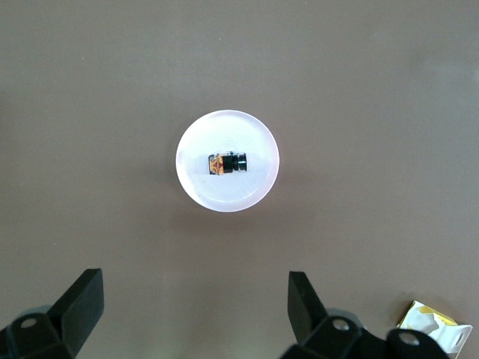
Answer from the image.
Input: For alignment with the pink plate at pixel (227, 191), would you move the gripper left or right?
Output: Right
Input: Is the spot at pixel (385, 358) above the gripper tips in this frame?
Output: No
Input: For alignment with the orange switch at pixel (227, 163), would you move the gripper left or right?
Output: Right
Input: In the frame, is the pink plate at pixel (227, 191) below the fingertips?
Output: No
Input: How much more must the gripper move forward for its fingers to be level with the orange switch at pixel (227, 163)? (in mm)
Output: Approx. 398 mm
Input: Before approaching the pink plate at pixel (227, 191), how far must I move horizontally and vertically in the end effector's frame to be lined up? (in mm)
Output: Right by 30 mm and down by 42 mm
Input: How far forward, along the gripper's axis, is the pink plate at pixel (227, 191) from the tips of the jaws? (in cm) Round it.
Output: Approx. 43 cm
